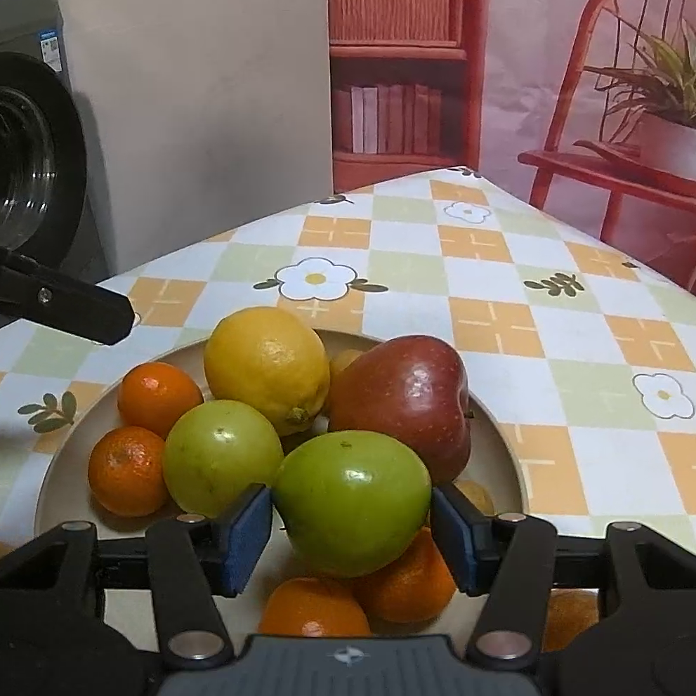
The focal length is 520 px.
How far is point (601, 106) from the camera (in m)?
0.616
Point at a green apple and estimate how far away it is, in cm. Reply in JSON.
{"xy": [352, 500], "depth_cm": 12.4}
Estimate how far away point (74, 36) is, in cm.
87.4
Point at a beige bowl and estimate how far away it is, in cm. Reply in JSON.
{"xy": [60, 457], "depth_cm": 19.5}
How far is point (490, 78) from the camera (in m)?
0.614
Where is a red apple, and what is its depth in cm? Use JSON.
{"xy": [407, 401], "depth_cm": 18.2}
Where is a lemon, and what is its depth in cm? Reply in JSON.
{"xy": [268, 365], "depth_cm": 20.7}
